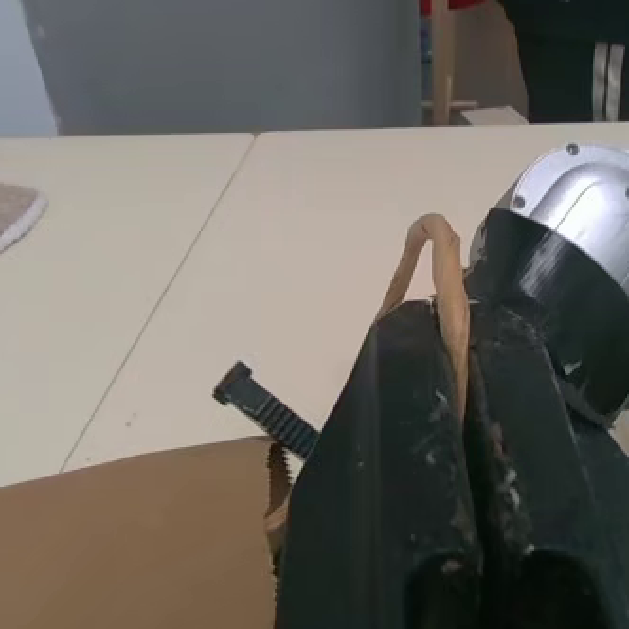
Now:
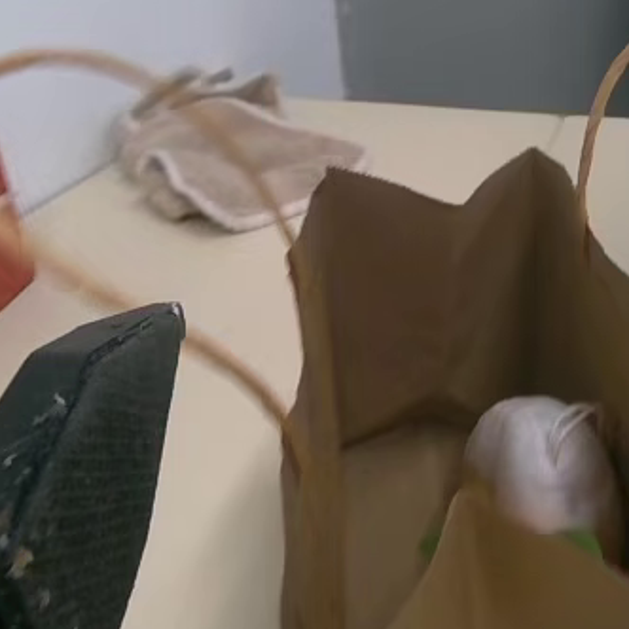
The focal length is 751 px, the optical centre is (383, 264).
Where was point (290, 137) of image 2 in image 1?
out of view
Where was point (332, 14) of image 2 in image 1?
[26, 39]
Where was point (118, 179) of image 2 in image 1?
out of view
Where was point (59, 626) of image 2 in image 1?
on the gripper
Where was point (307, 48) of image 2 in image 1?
out of view
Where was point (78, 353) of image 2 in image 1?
on the gripper
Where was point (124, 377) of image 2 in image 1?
on the gripper
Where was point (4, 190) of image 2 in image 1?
out of view
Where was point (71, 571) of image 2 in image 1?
on the gripper
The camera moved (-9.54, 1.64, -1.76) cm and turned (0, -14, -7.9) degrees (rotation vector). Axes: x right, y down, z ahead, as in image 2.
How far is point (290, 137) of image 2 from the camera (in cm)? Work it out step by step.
Same point in image 1: out of view, so can't triangulate
Depth ≈ 65.7 cm
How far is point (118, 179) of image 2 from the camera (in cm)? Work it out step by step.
Same point in image 1: out of view, so can't triangulate
Depth ≈ 65.7 cm
